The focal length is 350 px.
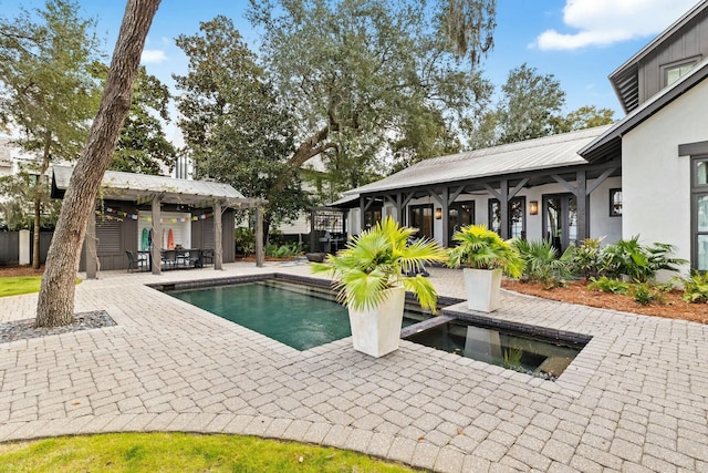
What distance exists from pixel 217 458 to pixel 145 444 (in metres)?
0.48

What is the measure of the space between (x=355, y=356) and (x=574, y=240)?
396 inches

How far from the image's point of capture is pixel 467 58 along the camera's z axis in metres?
5.66

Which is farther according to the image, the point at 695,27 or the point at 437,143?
the point at 437,143

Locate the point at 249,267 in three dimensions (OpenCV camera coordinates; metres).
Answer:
(-3.61, 1.07, 12.01)

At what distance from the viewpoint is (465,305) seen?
5.58 meters

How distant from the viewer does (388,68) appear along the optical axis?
1407 cm

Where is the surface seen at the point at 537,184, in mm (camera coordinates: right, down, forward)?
(5619, -1596, 10680)

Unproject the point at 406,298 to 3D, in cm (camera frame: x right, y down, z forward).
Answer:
(104, 122, 686)

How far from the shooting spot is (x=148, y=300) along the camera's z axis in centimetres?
630

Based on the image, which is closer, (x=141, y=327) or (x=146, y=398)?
(x=146, y=398)

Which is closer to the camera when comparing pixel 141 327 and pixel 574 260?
pixel 141 327

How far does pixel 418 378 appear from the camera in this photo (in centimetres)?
294

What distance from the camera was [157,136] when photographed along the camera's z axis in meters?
17.5

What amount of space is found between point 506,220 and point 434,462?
28.0 ft

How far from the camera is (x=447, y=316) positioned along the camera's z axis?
5219 mm

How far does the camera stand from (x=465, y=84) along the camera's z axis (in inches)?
589

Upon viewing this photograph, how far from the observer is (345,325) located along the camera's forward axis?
17.9 feet

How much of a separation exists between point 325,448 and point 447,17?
5386mm

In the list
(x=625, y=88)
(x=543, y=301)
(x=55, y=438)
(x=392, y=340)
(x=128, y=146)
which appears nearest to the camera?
(x=55, y=438)

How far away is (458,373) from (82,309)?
5865 millimetres

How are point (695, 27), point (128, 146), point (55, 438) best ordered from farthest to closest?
point (128, 146), point (695, 27), point (55, 438)

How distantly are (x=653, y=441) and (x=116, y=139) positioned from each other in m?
5.87
